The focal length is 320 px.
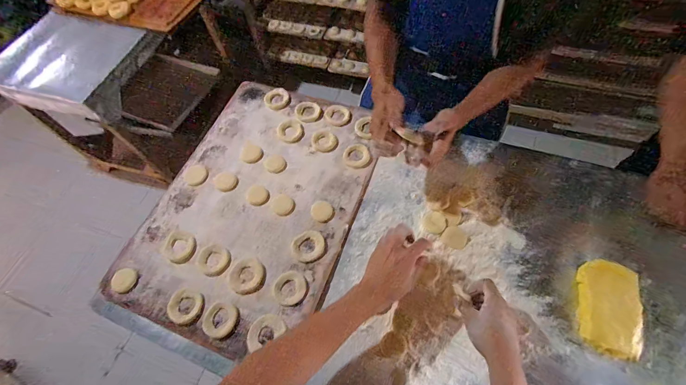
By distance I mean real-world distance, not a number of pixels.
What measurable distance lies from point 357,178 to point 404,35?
0.321m

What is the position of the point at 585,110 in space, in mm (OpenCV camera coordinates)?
(561, -189, 740)

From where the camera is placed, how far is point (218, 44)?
1.784 meters

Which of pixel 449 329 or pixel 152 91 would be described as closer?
pixel 449 329

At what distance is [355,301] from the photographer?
1.646 feet

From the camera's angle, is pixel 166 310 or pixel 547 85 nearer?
pixel 166 310

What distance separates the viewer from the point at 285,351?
46.8 centimetres

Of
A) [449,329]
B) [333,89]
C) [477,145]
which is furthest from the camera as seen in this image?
[333,89]

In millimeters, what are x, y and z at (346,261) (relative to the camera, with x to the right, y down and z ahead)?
(7, 136, 631)

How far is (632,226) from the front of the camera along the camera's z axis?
0.617 m

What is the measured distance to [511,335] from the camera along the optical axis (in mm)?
461

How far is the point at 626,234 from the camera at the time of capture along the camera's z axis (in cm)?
60.7

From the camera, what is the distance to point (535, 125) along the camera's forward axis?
0.794m

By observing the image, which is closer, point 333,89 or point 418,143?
point 418,143

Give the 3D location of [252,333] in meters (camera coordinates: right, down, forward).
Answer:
(-0.160, 0.252, 0.569)

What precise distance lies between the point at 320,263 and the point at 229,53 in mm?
1667

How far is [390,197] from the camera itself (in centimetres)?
69.1

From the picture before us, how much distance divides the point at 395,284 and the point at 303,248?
21.4cm

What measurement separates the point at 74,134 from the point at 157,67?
2.147 feet

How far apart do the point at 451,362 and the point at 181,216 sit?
0.606 m

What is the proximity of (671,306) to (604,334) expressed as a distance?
0.130 m

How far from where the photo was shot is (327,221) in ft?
2.174

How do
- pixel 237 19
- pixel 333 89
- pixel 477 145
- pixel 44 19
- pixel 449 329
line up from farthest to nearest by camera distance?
pixel 333 89 → pixel 237 19 → pixel 44 19 → pixel 477 145 → pixel 449 329
